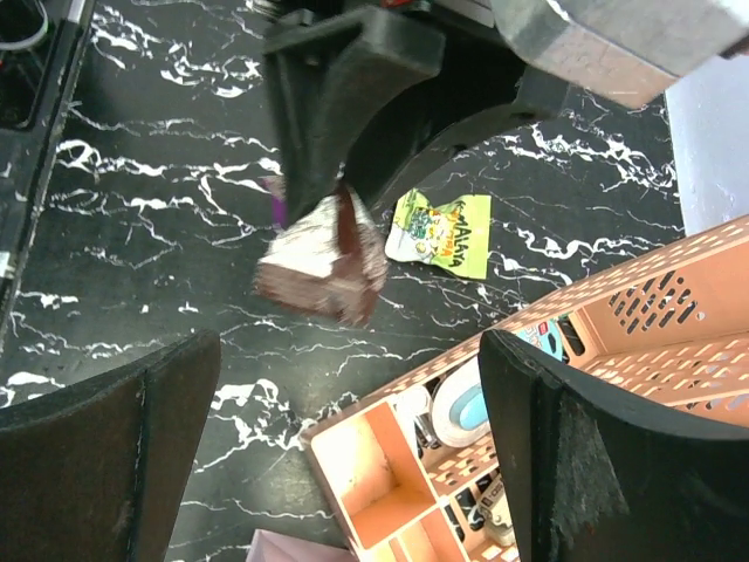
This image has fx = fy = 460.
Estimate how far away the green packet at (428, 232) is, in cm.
48.4
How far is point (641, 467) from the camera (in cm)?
6.5
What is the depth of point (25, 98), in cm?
40.5
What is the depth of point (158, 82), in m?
0.444
